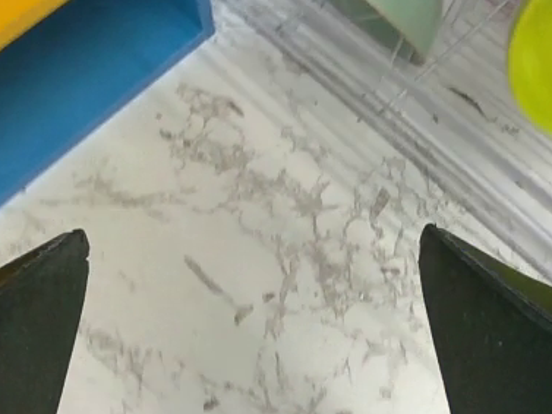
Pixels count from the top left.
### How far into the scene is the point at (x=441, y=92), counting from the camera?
458mm

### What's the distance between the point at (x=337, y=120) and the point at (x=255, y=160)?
72mm

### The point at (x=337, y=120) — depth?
450mm

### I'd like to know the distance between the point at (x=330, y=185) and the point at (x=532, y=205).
148mm

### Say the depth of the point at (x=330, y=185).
431mm

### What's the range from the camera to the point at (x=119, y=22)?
471mm

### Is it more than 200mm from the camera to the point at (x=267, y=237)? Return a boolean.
True

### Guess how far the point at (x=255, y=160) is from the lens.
439mm

